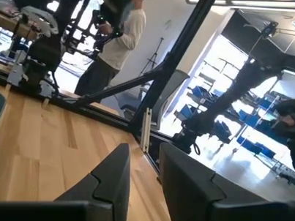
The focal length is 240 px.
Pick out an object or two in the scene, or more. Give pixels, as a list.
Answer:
- person [116, 42]

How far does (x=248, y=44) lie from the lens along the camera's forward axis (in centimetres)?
510.8

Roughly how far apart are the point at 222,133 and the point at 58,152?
5.15 m

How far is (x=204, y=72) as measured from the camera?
4999 mm

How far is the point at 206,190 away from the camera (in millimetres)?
65

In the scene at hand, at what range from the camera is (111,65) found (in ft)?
7.19

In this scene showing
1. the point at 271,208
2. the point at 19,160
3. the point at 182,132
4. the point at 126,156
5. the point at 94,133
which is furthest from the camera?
the point at 182,132

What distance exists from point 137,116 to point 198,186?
0.75m

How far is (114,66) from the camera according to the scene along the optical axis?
2214 mm

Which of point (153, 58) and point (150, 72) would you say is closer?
point (150, 72)

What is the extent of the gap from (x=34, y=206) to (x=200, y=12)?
0.79 m

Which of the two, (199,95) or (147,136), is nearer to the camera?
(147,136)

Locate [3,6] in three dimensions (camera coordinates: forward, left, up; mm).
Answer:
(1787, 1150, 828)

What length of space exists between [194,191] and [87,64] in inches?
87.56

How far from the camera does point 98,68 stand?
2.16 metres

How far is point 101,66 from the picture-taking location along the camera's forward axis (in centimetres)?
216.3

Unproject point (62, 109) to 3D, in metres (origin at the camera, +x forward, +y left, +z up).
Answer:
(0.694, 0.256, 0.003)

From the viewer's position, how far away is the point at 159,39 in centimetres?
489.4
